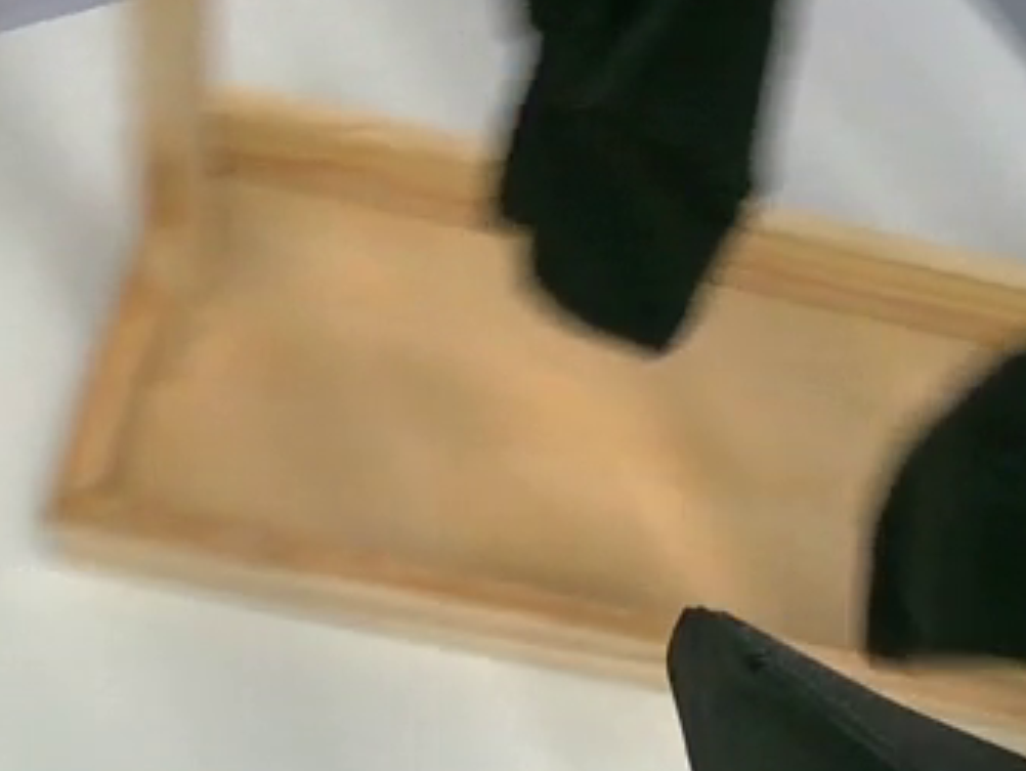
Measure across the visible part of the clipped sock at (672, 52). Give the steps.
Physical size: about 5.2 cm
Edges: (540, 37), (765, 63)
Apparent size = sqrt((765 - 540)^2 + (63 - 37)^2) = 226 px
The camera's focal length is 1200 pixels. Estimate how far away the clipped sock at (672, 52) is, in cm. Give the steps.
Depth = focal length * physical size / apparent size = 1200 * 5.2 / 226 = 27.6 cm
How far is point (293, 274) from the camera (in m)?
0.581
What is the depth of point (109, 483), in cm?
49.4
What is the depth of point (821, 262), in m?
0.589
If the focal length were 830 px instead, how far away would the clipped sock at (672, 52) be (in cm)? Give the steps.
Depth = focal length * physical size / apparent size = 830 * 5.2 / 226 = 19.1 cm
